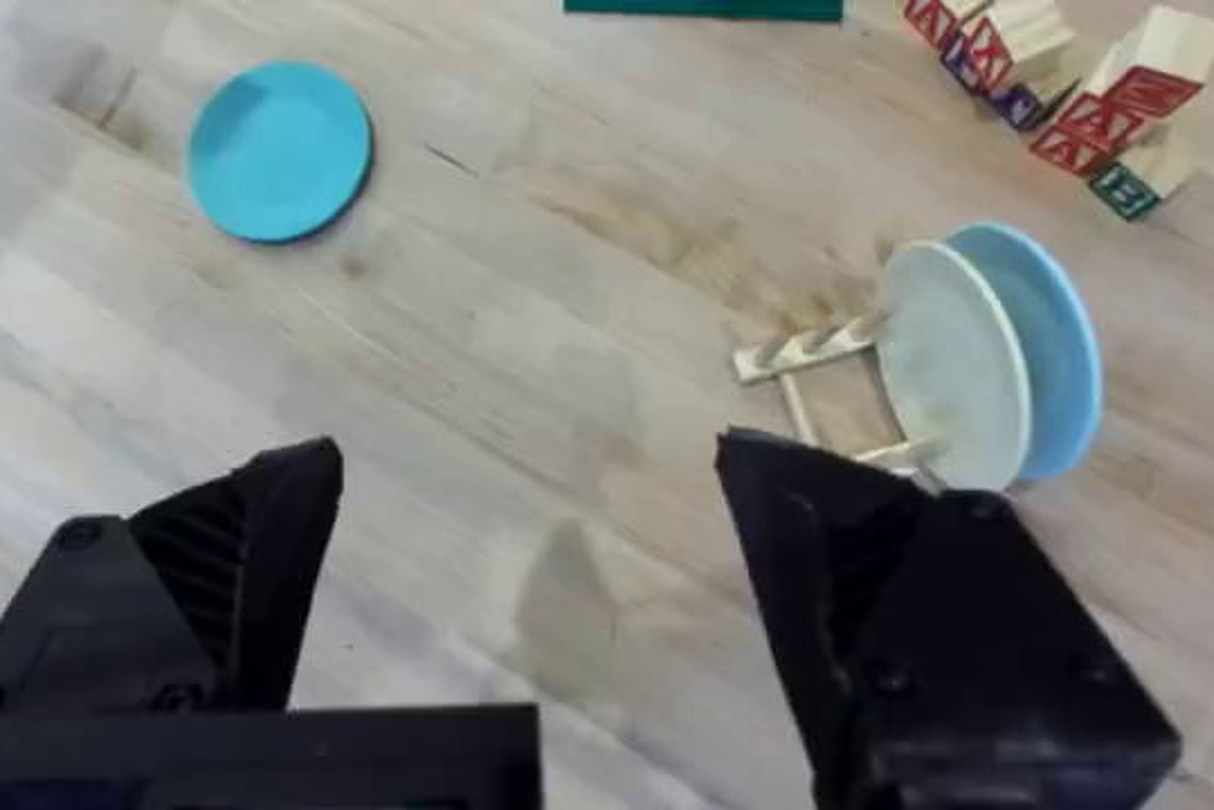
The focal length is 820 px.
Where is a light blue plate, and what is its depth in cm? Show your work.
Location: (282, 127)
Edges: (189, 151), (369, 151)
Size in pixels = 369 − 189 = 180 px
Actual size ≈ 11.4 cm
Depth = focal length × actual size / size in pixels = 820 × 11.4 / 180 = 51.9 cm
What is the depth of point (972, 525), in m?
0.132
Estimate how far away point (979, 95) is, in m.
0.445
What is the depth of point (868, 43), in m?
0.461
